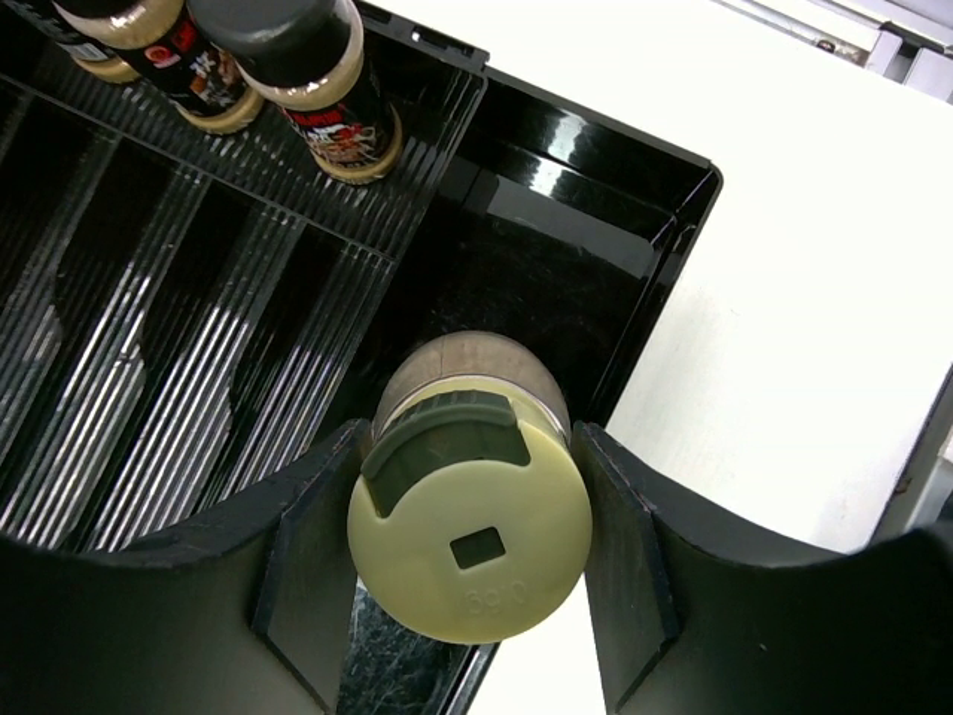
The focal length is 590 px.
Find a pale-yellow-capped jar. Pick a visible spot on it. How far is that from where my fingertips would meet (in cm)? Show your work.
Where the fingertips would meet: pixel (471, 437), depth ≈ 14.9 cm
Pale-yellow-capped jar: pixel (472, 538), depth ≈ 10.4 cm
Ahead = object depth − fingertip depth = 10.4 − 14.9 = -4.5 cm
Right of the fingertips ≈ 0.0 cm
Down from the fingertips ≈ 1.2 cm
Straight-line distance = √(ahead² + right² + down²) = √((-4.5)² + 0.0² + 1.2²) = 4.7 cm
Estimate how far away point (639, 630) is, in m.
0.089
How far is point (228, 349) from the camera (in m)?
0.248
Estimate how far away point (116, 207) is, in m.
0.244
